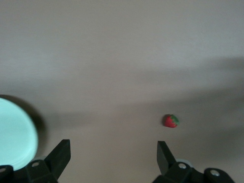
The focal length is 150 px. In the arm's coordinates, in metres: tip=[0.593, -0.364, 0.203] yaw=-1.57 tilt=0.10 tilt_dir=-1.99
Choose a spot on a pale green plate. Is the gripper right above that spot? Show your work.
Pale green plate: pixel (15, 137)
Spot straight below the gripper: (111, 107)
Error right in the image ≈ -0.230 m
Error up in the image ≈ -0.064 m
Image right, in the arm's axes = (cos(yaw), sin(yaw)) = (cos(-1.57), sin(-1.57)) = (0.001, -1.000)
Image up, in the arm's axes = (-sin(yaw), cos(yaw)) = (1.000, 0.001)
Move = error right × image right + error up × image up = -0.230 × (0.001, -1.000) + (-0.064) × (1.000, 0.001) = (-0.064, 0.230) m
Goal = tip + move = (0.593, -0.364) + (-0.064, 0.230) = (0.529, -0.134) m
Distance to move = √((-0.064)² + 0.230²) = 0.239 m
Lined up (within 0.02 m)? 0.239 ≥ 0.02, so no
